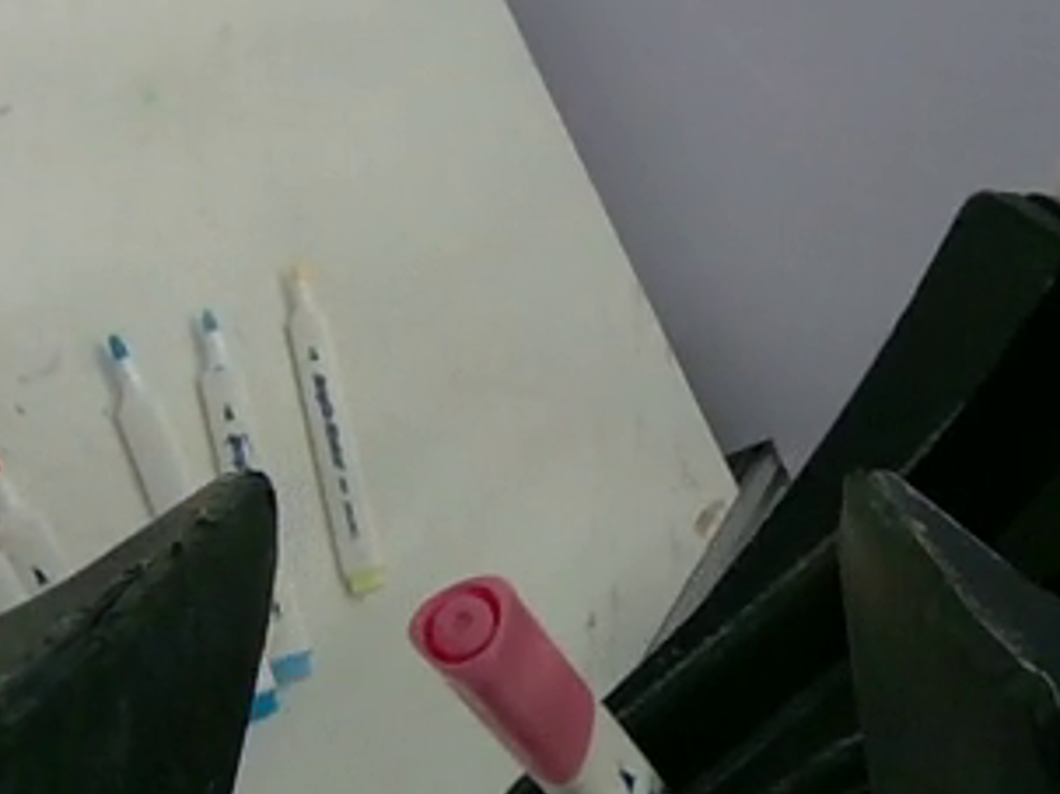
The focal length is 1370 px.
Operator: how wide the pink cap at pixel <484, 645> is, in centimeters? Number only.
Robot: 1.1
